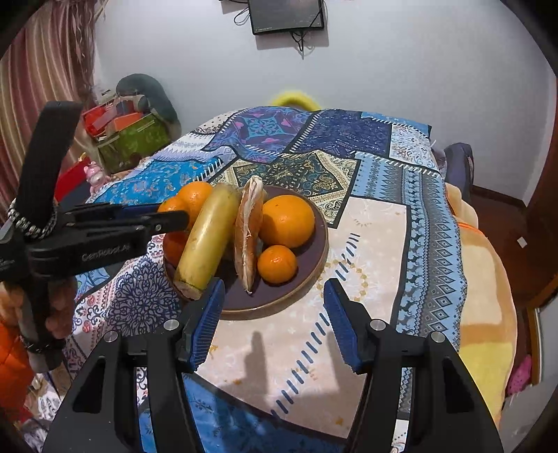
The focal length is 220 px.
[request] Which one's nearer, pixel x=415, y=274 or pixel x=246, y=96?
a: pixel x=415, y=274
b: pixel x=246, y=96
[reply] a
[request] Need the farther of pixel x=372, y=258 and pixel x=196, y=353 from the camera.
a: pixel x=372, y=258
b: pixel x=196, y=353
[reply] a
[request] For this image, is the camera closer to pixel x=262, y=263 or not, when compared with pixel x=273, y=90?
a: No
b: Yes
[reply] b
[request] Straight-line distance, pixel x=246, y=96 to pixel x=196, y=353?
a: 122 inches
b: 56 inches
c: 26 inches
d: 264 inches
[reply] b
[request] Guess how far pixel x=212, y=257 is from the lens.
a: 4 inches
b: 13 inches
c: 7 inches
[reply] c
